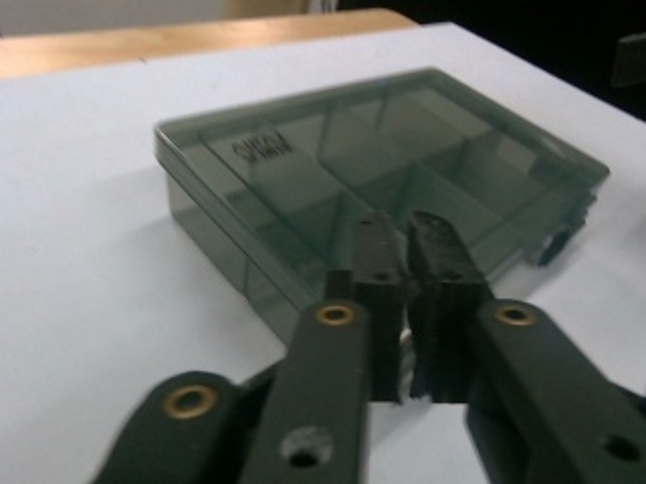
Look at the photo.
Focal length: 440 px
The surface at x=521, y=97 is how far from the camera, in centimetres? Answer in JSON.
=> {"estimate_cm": 40.1}
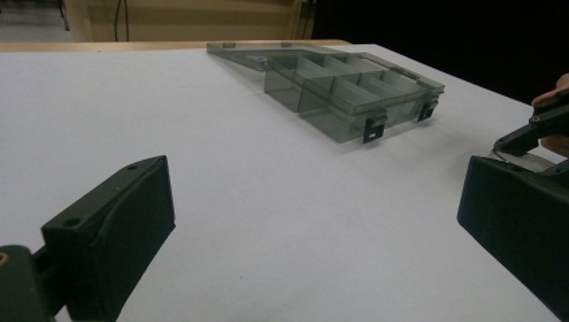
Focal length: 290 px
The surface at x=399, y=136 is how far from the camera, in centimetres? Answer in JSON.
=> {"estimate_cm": 31.6}
